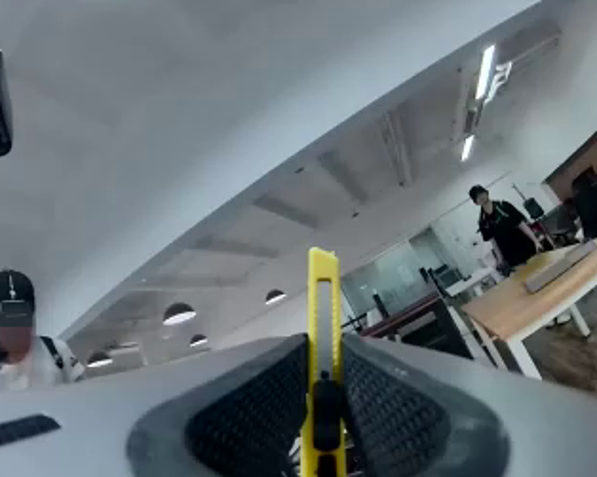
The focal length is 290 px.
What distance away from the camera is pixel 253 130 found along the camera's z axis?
1737mm

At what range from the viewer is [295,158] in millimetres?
1629

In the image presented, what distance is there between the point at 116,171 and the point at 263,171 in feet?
4.83

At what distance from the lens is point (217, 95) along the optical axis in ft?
6.26

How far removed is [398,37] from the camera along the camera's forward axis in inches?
56.00

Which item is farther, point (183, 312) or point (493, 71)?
point (183, 312)

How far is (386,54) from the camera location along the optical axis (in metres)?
1.44

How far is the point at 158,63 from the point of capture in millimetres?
1973

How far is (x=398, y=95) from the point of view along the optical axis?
1466 millimetres

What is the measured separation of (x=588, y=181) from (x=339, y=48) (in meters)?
2.24

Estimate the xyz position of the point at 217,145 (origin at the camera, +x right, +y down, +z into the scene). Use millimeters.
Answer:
(-549, -610, 1838)

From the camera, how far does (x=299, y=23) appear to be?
1.74 meters

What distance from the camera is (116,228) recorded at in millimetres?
2132

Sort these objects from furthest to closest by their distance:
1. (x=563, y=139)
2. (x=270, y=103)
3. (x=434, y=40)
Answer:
(x=563, y=139), (x=270, y=103), (x=434, y=40)

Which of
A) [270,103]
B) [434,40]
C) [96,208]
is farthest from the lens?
[96,208]

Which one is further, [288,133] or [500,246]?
[500,246]

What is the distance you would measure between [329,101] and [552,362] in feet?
7.59

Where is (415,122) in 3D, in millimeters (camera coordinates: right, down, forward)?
(1778, -1745, 3925)

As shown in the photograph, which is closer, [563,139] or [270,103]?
[270,103]

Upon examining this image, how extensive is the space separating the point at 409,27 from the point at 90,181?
291.7 centimetres

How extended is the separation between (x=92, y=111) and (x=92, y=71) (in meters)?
0.39

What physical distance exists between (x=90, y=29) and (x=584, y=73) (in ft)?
17.07

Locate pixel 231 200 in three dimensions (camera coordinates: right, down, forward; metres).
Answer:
(-0.414, -0.225, 1.736)
